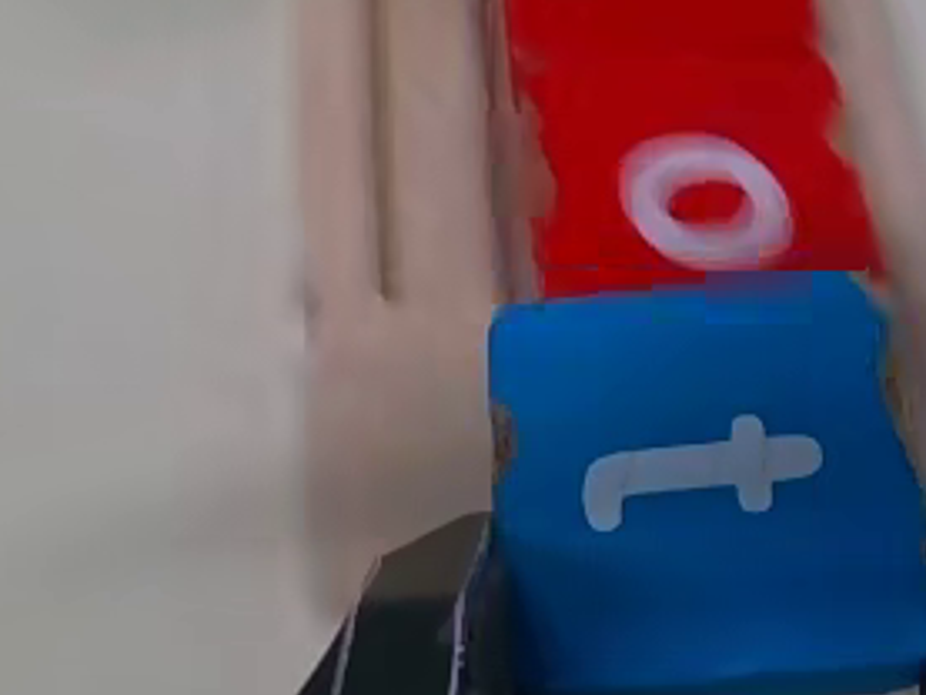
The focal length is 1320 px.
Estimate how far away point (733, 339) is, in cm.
9.9
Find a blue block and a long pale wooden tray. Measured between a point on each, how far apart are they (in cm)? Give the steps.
Blue block: at (676, 583), depth ≈ 9.2 cm
Long pale wooden tray: at (416, 165), depth ≈ 13.2 cm
Gap across the image ≈ 4.5 cm
Depth gap = 13.2 - 9.2 = 4.0 cm
Straight-line distance = sqrt(gap across the image^2 + depth gap^2) = sqrt(4.5^2 + 4.0^2) = 6.0 cm
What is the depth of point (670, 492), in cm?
9.4
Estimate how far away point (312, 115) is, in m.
0.13
